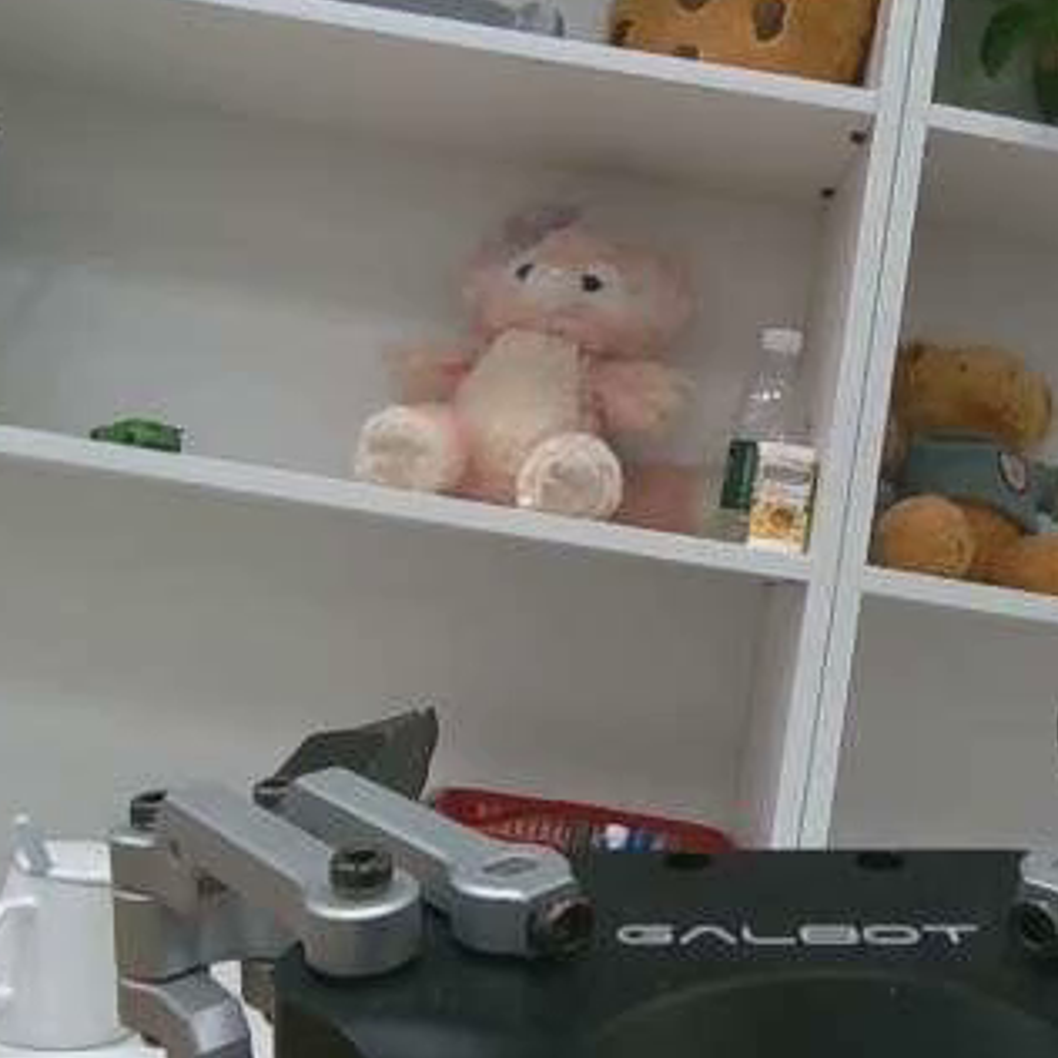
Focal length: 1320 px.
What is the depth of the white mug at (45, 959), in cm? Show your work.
Physical size ≈ 11.4 cm
Edge pixels: (45, 838), (45, 1049)
Size in the image = 1049 − 838 = 211 px
Distance from the camera = focal length × physical size / size in the image = 1320 × 11.4 / 211 = 71.3 cm
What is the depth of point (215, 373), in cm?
115.3
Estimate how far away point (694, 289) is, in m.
1.189
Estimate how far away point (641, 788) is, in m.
1.138
